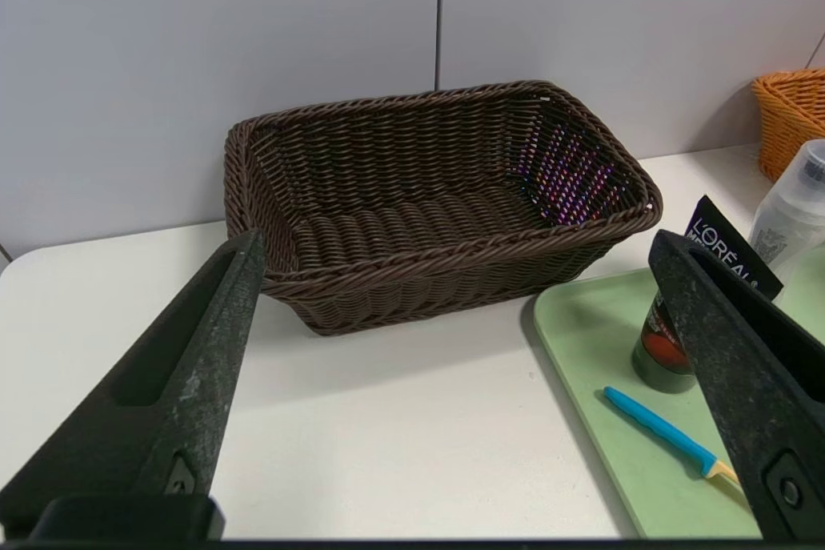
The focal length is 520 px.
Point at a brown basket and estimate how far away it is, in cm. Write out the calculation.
Position in the image: (435, 202)
Opposite edges: (422, 95), (461, 308)
Size in the image = sqrt((461 - 422)^2 + (308 - 95)^2) = 217 px
Real size: about 18.7 cm
Depth = focal length * real size / size in the image = 520 * 18.7 / 217 = 44.8 cm
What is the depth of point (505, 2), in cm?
41.5
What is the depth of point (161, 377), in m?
0.078
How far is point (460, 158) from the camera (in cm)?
48.8
